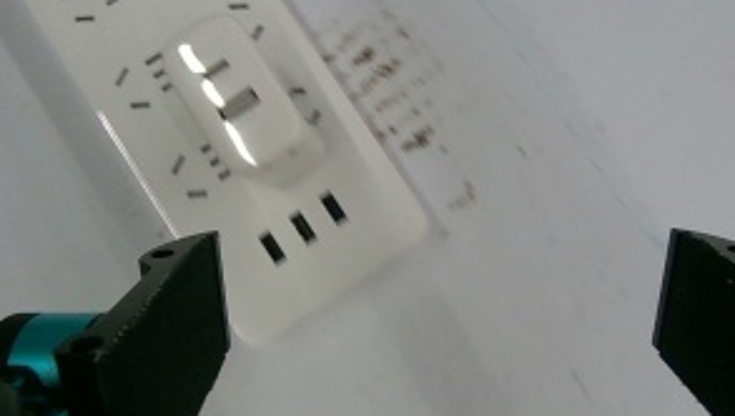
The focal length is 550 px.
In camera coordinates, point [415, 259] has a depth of 9.4 inches.
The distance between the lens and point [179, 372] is 3.3 inches.
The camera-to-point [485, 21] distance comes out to 10.0 inches.
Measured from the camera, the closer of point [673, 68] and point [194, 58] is point [194, 58].
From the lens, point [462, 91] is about 9.8 inches away.
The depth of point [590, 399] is 9.2 inches.
